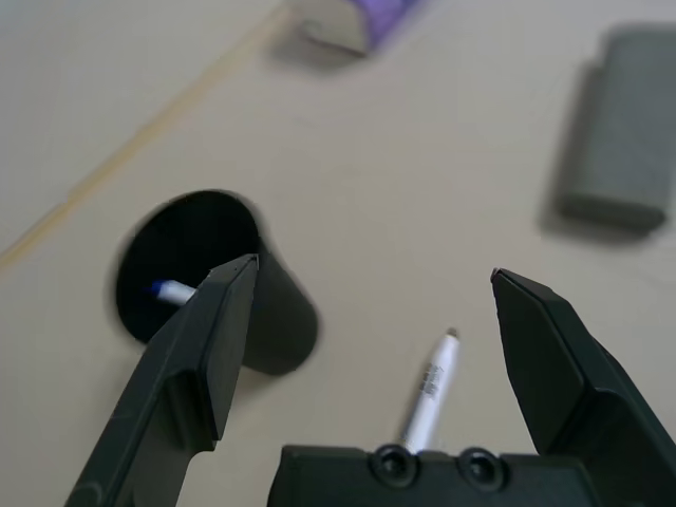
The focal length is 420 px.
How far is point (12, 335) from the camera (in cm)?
37.1
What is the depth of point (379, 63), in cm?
40.8
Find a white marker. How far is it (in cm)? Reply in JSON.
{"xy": [439, 370], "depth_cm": 25.1}
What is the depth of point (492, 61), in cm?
36.9
